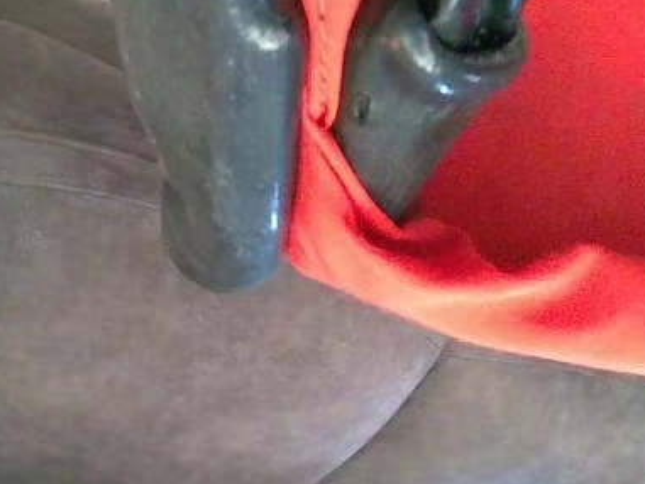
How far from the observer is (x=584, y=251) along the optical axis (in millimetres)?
69

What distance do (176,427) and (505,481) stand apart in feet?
1.44

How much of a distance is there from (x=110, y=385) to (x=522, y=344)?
0.55 metres

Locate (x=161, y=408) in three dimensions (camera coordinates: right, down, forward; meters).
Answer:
(-0.151, 0.157, 0.608)

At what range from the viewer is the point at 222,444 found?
67.3 centimetres

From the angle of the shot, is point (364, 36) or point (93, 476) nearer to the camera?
point (364, 36)

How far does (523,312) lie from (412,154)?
2.1 centimetres

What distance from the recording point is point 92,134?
0.51 m

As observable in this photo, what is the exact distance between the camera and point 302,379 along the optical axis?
64.2cm

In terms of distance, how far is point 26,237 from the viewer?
0.48 m

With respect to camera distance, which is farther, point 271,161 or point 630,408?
point 630,408

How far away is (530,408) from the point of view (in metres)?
0.78

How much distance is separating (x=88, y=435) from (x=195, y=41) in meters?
0.63

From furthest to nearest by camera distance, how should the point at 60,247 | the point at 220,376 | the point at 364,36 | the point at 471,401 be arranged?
1. the point at 471,401
2. the point at 220,376
3. the point at 60,247
4. the point at 364,36

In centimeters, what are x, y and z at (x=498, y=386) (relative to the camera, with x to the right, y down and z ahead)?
(19.5, 16.3, 75.0)

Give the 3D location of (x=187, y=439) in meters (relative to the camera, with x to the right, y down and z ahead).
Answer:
(-0.137, 0.200, 0.652)

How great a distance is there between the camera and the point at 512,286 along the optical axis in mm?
67

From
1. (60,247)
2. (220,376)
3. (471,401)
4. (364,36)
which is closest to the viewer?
(364,36)

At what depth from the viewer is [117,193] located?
508 millimetres

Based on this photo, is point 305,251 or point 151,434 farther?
point 151,434

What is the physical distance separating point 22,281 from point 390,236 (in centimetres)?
49.0

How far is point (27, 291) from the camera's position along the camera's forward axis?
50.1 cm

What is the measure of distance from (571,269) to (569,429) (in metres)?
0.82
